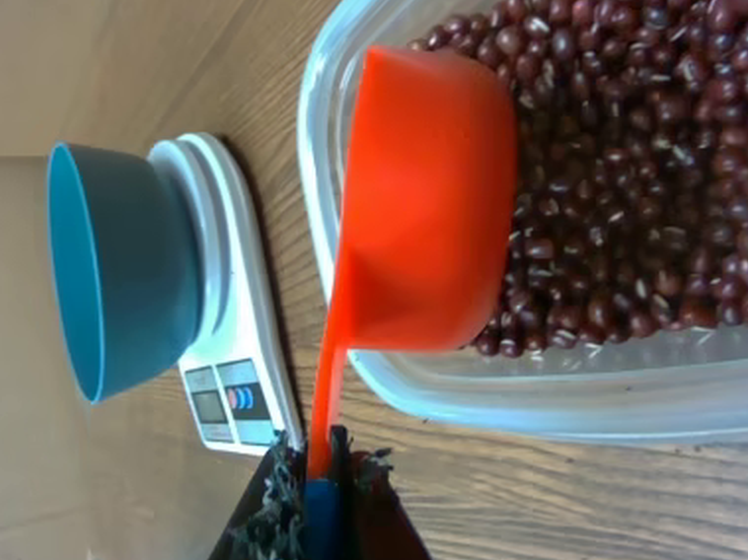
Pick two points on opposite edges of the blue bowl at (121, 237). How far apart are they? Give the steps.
Real size: about 13.6 cm
Opposite edges: (111, 152), (140, 381)
Size in the image = sqrt((140 - 111)^2 + (381 - 152)^2) = 231 px
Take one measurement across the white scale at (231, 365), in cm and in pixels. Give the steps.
Real size: about 21.1 cm
Opposite edges: (183, 137), (252, 455)
Size in the image = sqrt((252 - 183)^2 + (455 - 137)^2) = 325 px
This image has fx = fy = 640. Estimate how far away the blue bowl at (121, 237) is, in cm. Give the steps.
Distance = focal length * real size / size in the image = 640 * 13.6 / 231 = 37.7 cm
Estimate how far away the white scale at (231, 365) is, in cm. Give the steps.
Distance = focal length * real size / size in the image = 640 * 21.1 / 325 = 41.6 cm
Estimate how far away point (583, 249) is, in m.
0.152
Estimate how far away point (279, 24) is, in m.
0.359
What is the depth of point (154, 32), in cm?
55.1
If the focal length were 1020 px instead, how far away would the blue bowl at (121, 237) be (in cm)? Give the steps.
Distance = focal length * real size / size in the image = 1020 * 13.6 / 231 = 60.1 cm
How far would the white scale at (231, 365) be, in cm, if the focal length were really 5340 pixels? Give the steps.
Distance = focal length * real size / size in the image = 5340 * 21.1 / 325 = 346.7 cm
